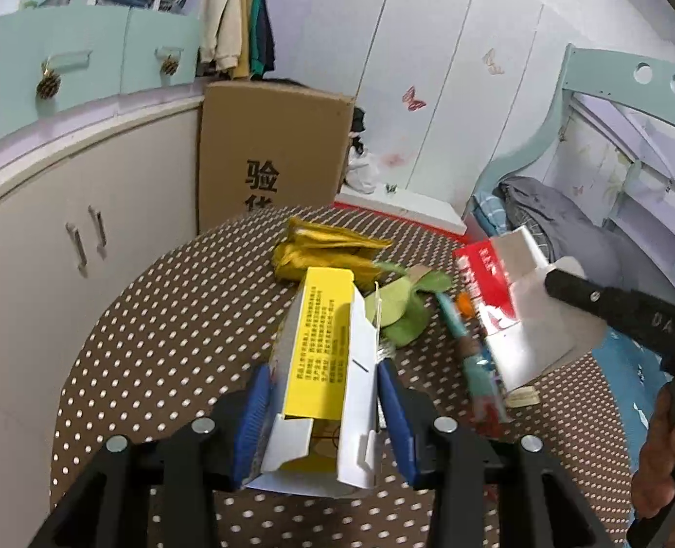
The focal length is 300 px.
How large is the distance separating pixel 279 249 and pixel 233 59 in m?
0.935

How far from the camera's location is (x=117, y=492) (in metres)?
0.039

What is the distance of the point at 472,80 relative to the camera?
1182mm

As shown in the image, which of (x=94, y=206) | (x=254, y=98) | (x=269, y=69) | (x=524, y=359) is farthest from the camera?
(x=269, y=69)

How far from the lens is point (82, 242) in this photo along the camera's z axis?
0.417 metres

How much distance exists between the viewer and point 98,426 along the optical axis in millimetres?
121

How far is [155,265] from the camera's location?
0.242 m

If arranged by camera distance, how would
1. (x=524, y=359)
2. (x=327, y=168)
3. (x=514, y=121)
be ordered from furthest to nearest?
(x=514, y=121) > (x=327, y=168) > (x=524, y=359)

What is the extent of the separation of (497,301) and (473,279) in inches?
0.90

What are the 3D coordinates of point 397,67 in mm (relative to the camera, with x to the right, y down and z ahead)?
(304, -1017, 1193)

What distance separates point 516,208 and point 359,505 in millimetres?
1476

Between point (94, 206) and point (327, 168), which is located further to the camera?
point (327, 168)

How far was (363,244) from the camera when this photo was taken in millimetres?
250

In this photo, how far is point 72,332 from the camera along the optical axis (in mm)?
409

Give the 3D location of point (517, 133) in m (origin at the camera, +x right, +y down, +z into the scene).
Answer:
(1.005, -0.790, 1.310)

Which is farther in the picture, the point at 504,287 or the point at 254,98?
the point at 254,98

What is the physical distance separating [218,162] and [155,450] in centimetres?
91.7

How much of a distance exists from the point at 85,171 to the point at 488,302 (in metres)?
0.626

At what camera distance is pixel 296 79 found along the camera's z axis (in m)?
1.237

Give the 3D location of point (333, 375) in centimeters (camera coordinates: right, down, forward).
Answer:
(-0.1, 3.4, 9.8)

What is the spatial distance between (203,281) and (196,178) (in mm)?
788

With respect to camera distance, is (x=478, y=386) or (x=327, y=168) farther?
(x=327, y=168)

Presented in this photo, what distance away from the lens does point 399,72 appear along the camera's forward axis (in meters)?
1.209
